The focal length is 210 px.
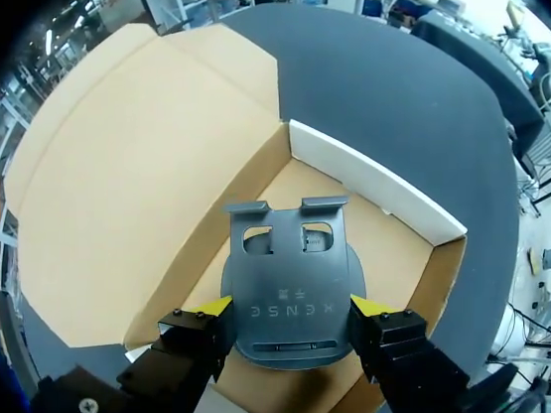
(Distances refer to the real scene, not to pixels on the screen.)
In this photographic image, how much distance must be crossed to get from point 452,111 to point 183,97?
0.317m

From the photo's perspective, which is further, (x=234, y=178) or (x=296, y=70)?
(x=296, y=70)

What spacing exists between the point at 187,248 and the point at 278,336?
0.073 m

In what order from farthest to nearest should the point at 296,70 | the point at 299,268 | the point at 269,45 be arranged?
the point at 269,45 > the point at 296,70 > the point at 299,268

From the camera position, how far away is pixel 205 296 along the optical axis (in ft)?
0.459

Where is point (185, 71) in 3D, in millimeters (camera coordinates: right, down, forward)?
(-66, -97, 117)

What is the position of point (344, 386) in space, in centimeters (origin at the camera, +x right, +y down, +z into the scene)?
(4.7, 13.0, 10.3)

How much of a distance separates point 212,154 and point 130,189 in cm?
5.6

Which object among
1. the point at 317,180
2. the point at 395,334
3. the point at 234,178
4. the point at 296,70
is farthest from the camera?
the point at 296,70

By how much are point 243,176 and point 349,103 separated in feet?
0.495

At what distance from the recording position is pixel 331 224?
0.361ft

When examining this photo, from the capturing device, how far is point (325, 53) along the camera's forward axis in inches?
9.68

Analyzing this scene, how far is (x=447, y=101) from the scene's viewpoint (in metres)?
0.198

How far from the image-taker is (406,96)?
0.658 feet

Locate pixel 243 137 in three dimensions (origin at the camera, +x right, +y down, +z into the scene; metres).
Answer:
(-0.021, -0.045, 0.129)

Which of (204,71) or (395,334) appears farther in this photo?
(204,71)

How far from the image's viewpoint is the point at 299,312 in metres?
0.097

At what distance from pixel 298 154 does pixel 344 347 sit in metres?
0.140

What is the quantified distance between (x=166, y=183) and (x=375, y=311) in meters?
0.131

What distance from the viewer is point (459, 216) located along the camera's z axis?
0.140 metres

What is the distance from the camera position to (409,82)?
0.213m

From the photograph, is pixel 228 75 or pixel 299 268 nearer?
pixel 299 268

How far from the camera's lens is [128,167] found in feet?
0.341
